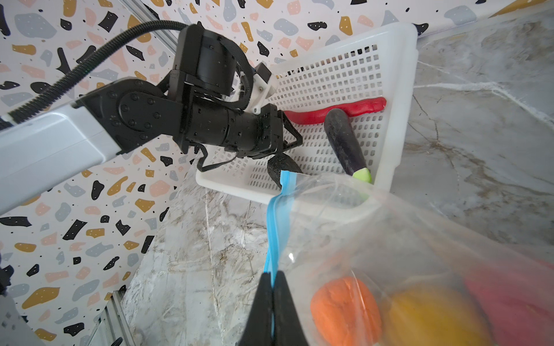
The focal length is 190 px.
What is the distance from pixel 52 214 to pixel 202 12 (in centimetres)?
62.6

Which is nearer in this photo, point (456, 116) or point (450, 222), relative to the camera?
point (450, 222)

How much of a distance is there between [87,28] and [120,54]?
7.9 centimetres

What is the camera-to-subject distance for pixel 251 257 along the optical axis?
35.6 cm

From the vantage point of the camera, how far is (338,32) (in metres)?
0.43

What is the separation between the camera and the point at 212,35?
221 mm

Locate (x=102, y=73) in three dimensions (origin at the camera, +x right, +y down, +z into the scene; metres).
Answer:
(-0.473, -0.254, 0.538)

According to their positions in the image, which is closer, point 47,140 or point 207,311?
point 47,140

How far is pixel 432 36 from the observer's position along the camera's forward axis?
35.2cm

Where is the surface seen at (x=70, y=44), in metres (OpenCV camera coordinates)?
(-0.514, -0.301, 0.494)

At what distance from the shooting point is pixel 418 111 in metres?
0.30

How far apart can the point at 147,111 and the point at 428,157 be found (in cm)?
34.5

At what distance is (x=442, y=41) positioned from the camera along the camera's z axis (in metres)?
0.33

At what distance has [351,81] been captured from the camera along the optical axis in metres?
0.34

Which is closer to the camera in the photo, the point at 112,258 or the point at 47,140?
the point at 47,140

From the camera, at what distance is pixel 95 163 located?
7.42 inches

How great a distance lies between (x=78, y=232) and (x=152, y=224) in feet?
0.58
